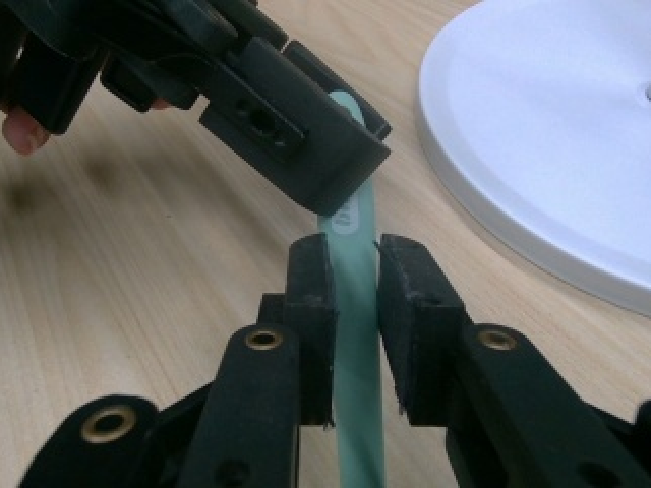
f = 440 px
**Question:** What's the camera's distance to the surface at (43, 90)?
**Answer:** 12.9 cm

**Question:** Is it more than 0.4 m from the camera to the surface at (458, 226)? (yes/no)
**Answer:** no

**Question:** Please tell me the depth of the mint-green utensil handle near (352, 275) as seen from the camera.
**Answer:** 9.2 cm

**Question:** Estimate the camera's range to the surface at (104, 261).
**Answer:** 16.2 cm

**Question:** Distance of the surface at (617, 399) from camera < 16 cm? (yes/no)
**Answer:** yes

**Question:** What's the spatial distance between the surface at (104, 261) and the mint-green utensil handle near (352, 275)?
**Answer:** 11.2 cm

